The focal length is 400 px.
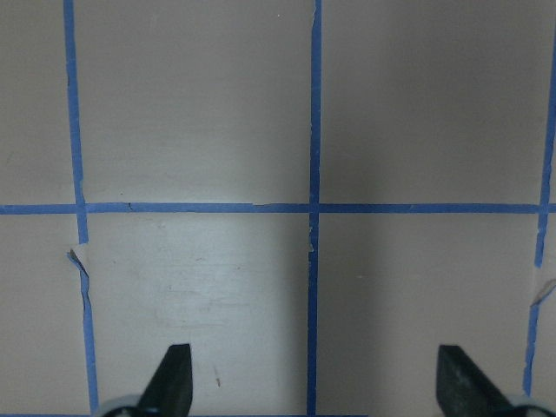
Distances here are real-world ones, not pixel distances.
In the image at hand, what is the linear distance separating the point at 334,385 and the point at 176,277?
212mm

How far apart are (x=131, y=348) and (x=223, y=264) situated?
0.459ft

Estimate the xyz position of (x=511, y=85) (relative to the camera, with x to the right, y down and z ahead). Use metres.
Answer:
(0.233, -0.126, 0.405)

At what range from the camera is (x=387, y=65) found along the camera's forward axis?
0.402m

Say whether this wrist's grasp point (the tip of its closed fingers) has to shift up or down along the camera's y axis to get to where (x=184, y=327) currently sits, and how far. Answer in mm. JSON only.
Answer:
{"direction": "down", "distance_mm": 70}

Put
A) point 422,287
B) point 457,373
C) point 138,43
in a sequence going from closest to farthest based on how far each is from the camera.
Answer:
point 457,373
point 138,43
point 422,287

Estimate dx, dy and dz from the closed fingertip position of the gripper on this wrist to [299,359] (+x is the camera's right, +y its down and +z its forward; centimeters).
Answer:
(0.8, 10.7, 28.4)

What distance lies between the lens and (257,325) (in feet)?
1.440

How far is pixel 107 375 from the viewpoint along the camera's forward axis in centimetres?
44.6

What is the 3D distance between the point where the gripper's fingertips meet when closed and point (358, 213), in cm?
27.7

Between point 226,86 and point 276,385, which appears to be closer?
point 226,86

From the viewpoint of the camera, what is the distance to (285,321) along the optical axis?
0.438 metres

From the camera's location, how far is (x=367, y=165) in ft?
1.363

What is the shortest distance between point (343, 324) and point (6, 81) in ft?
1.405

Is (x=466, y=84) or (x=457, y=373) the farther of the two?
(x=466, y=84)

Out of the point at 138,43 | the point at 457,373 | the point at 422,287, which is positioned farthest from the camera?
the point at 422,287

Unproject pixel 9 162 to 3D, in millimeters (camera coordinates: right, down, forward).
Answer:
(-278, -49, 412)

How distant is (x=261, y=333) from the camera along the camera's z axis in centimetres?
44.0

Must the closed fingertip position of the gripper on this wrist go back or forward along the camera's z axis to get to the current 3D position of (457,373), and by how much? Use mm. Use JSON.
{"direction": "back", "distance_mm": 33}

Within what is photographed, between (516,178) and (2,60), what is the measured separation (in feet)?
1.755

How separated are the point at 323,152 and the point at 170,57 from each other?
17.9 cm

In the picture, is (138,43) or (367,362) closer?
(138,43)

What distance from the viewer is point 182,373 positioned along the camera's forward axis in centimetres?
13.2

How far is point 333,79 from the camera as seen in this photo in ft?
1.323

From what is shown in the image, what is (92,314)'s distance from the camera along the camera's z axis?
43.6 centimetres

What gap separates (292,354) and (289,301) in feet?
0.203

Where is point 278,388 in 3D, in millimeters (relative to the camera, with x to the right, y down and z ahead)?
(-2, 199, 450)
